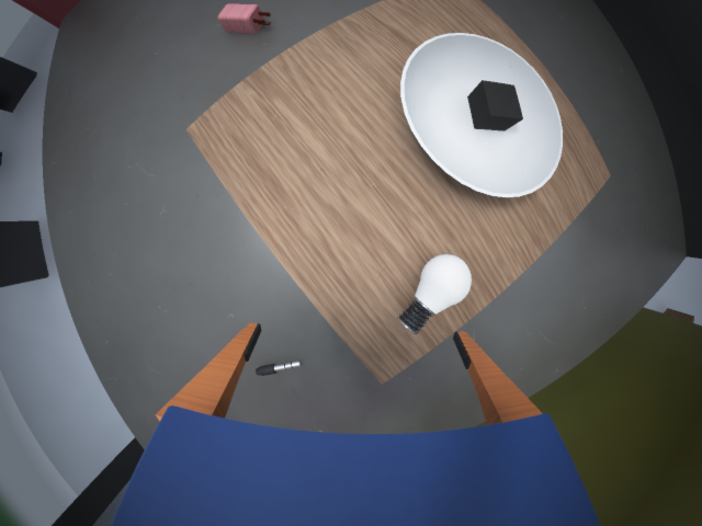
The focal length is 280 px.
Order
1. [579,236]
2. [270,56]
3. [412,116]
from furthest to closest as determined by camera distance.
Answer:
[579,236], [270,56], [412,116]

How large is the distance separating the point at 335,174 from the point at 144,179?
231mm

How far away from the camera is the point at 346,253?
262mm

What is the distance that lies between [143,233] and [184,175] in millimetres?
88

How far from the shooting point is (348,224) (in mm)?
259

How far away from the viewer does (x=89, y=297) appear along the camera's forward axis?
0.881ft

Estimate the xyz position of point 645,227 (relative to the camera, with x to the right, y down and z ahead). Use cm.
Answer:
(47.2, -5.7, 25.7)

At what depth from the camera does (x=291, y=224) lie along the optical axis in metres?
0.259

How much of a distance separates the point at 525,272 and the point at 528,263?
0.010 metres

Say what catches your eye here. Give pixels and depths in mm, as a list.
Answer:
- bulb [437, 290]: 223 mm
- block [495, 106]: 203 mm
- bowl [451, 121]: 243 mm
- plug [274, 367]: 267 mm

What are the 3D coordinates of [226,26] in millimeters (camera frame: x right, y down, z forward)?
(-147, -279, 216)

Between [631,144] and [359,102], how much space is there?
1.430 feet

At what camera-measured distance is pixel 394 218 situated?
0.258 m

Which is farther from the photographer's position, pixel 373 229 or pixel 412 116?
pixel 373 229

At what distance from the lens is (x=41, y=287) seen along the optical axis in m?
0.941

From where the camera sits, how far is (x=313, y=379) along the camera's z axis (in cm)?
27.7

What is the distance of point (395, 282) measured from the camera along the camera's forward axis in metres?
0.265
